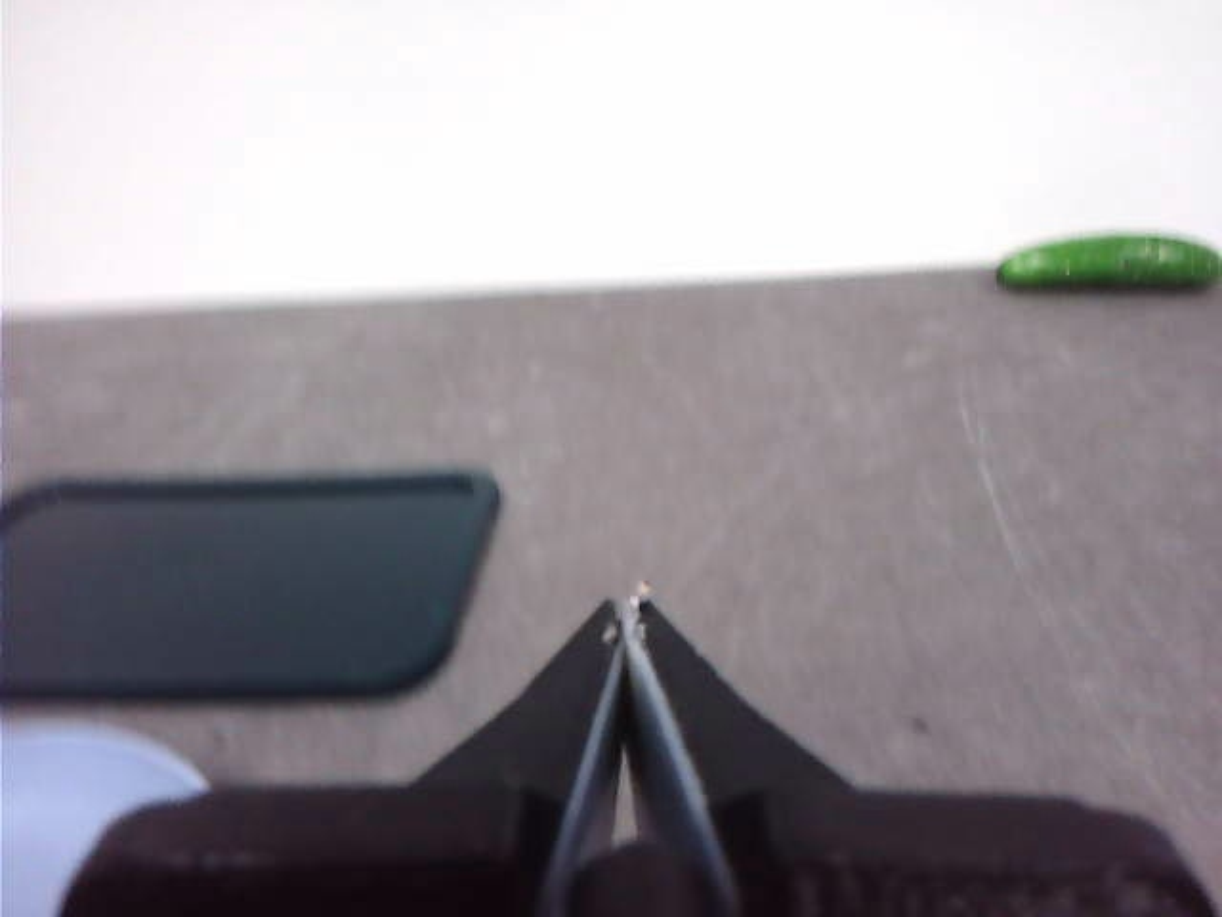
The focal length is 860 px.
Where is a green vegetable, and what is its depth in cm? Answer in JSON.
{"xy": [1108, 260], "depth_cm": 67.6}
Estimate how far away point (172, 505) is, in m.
0.451
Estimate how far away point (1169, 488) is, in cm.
42.8
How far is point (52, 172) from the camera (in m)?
0.733
